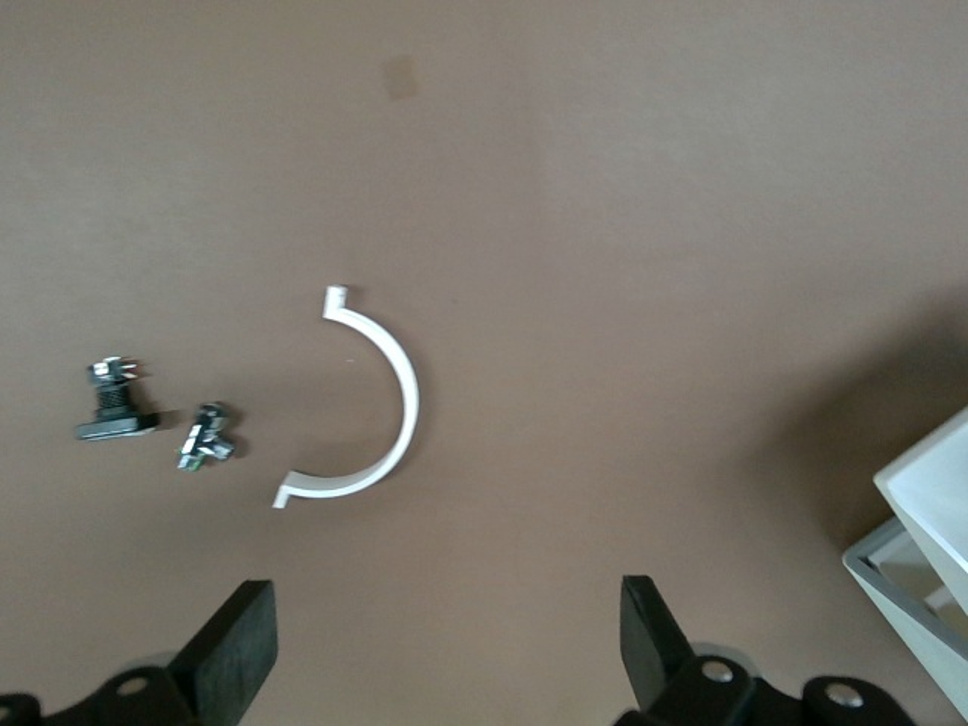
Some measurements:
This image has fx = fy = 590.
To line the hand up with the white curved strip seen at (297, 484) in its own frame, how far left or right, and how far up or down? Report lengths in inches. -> In the gripper's frame, pointing the fingers straight at the white curved strip seen at (297, 484) calls for a shift of 6.0 inches to the left and 2.5 inches down.
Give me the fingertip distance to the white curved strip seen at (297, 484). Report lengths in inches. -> From the fingertips, the distance to the white curved strip seen at (297, 484) comes to 14.4 inches.
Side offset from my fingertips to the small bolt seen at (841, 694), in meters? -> Centering the tool tip on the small bolt seen at (841, 694) calls for a sideways translation of 0.069 meters to the right.
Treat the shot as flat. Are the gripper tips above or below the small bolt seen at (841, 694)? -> The gripper tips appear above the small bolt seen at (841, 694) in the shot.
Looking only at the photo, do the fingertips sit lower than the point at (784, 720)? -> No.
